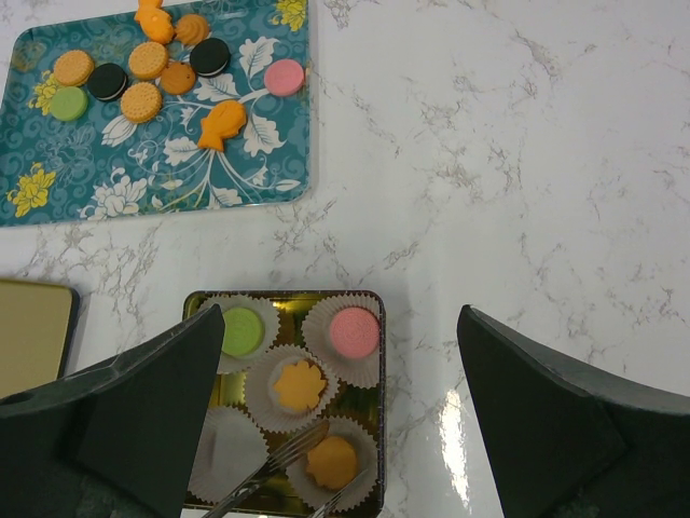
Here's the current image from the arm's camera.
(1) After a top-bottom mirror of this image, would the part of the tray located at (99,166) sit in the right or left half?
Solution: Left.
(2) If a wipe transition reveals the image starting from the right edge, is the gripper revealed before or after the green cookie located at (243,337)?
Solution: Before.
